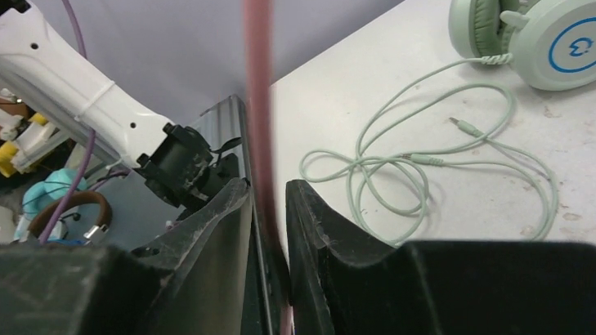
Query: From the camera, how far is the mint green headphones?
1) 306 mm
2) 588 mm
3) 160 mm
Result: 1
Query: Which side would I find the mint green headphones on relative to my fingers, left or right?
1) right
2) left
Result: 1
